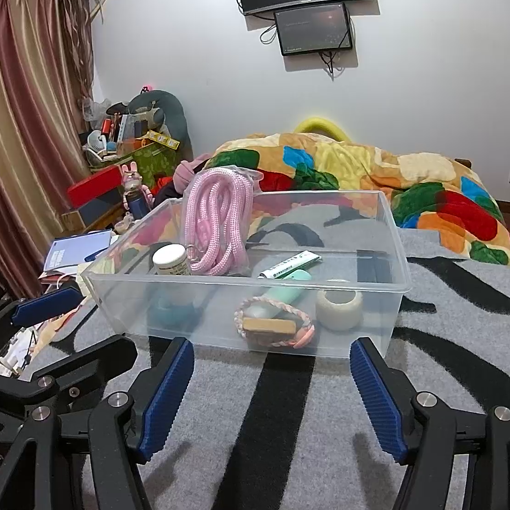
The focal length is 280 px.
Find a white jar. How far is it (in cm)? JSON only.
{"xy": [170, 261], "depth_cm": 21.7}
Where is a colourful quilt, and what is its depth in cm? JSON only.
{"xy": [368, 169], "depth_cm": 75.4}
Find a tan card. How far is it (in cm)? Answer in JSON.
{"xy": [273, 323], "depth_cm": 19.2}
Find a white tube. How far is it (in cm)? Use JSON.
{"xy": [292, 264], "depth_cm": 28.6}
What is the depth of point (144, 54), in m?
1.41
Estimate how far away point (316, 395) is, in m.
0.18
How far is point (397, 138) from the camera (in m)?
1.41
